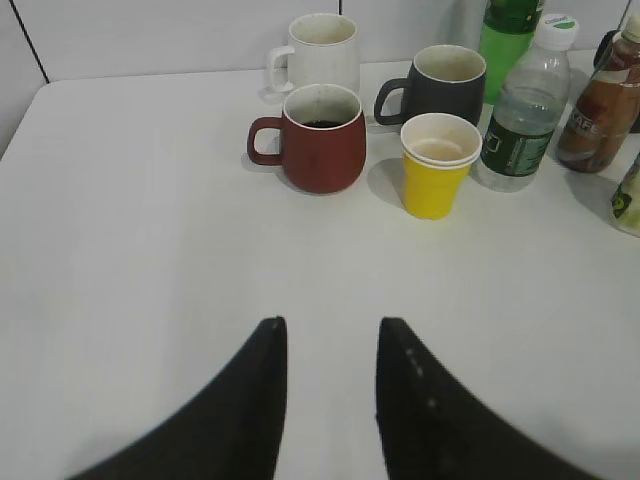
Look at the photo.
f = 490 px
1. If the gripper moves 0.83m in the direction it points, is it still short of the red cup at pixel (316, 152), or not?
No
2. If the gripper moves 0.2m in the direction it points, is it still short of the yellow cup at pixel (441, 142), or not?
Yes
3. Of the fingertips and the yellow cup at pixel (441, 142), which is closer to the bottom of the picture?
The fingertips
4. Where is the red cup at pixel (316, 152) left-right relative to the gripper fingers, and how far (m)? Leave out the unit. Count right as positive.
-0.008
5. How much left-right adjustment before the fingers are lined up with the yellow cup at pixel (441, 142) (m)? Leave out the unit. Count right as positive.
+0.113
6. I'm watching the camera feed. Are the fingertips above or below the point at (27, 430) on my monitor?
Above
